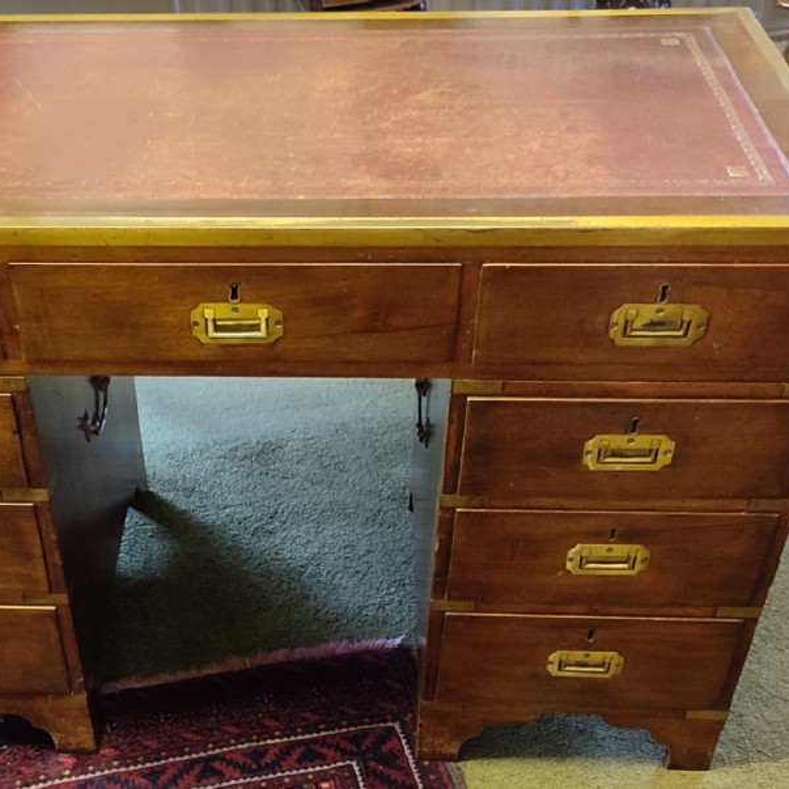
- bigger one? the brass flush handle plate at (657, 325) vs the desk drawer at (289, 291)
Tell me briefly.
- Going with the desk drawer.
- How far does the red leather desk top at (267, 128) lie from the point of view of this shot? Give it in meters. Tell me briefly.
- 1.80 m.
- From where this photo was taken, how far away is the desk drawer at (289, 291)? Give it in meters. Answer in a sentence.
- The depth is 1.67 m.
